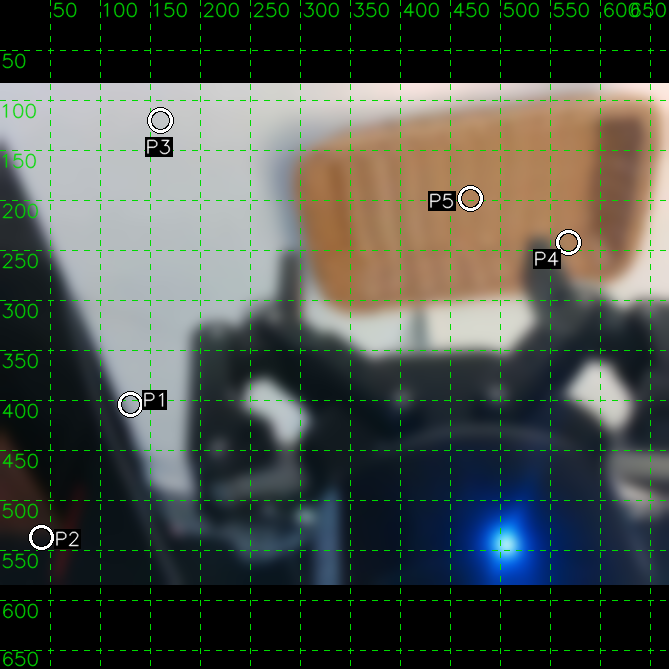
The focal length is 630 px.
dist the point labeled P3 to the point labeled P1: 16 in
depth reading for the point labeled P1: 33 in
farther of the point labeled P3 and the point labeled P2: the point labeled P2
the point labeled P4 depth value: 25 in
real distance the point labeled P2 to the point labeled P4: 51 in
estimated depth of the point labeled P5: 24 in
